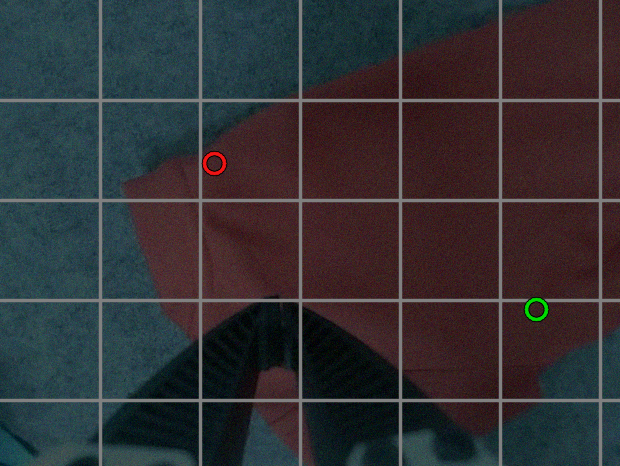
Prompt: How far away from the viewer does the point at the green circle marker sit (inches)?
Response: 8.2

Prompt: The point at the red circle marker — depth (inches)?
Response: 7.7

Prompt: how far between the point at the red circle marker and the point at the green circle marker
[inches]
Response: 6.2

